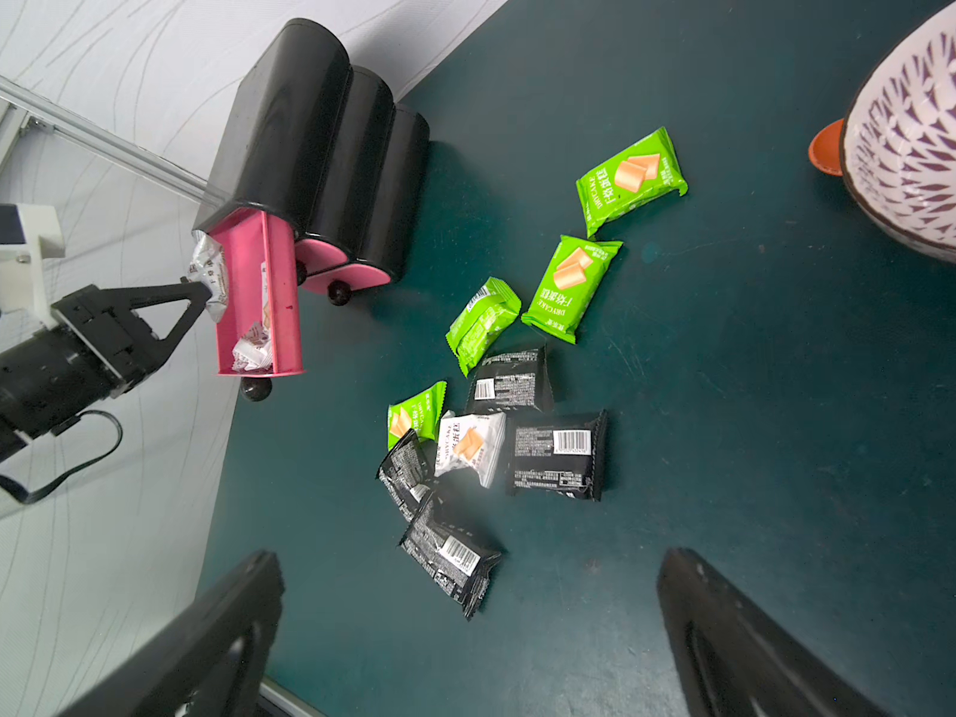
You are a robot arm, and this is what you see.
**In its own camera frame, must the tool tip rise or drop to point straight at the patterned white bowl at [934, 123]?**
up

**Lateral offset, tool tip to the black packet at [559, 444]?**
right by 6.7 centimetres

**Determine whether the patterned white bowl at [934, 123] is positioned to the right of the gripper in the frame. True or false?**
true

**would 20 centimetres of forward travel leave the gripper short of the patterned white bowl at [934, 123]
True or false?**
false

**Find the distance between the black packet at [559, 444] and the camera.**
28.1 centimetres

